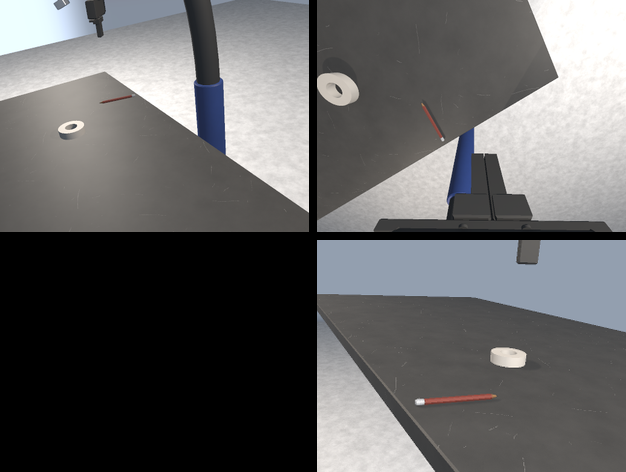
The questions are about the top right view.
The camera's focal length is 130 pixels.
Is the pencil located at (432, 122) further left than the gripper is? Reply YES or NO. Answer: YES
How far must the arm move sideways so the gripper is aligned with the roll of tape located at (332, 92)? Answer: left by 31.6 centimeters
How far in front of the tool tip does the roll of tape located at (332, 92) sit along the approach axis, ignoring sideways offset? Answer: 17.1 centimeters
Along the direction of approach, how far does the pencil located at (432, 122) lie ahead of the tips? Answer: 16.8 centimeters
